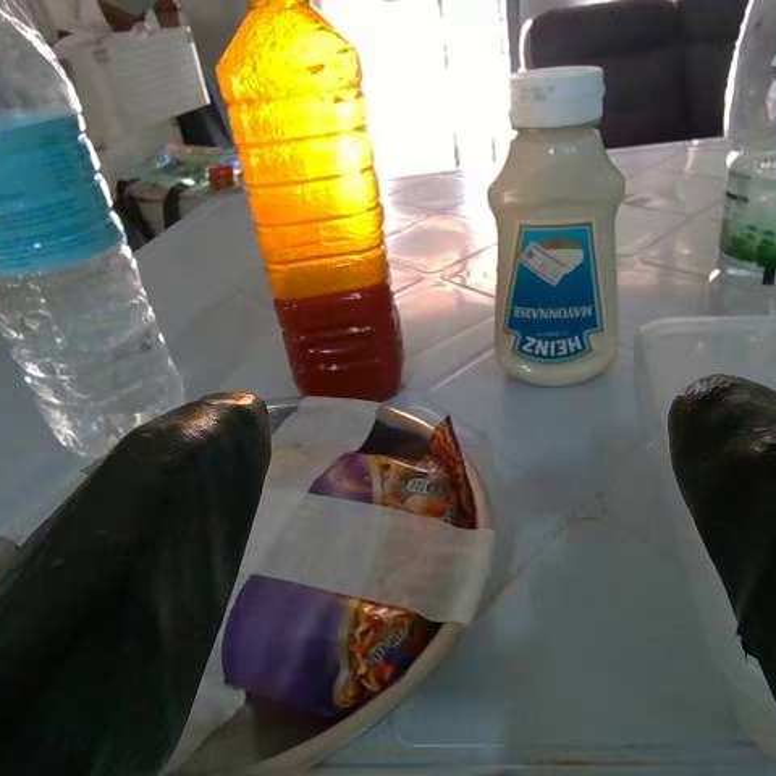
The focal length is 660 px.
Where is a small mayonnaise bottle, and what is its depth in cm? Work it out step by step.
Location: (558, 227)
Edge pixels: (556, 68), (556, 385)
Size in the image = 385 - 68 = 317 px
Physical size ≈ 13.9 cm
Depth = focal length × physical size / size in the image = 660 × 13.9 / 317 = 28.9 cm
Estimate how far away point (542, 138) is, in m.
0.274
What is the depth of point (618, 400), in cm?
30.8
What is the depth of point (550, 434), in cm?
29.3
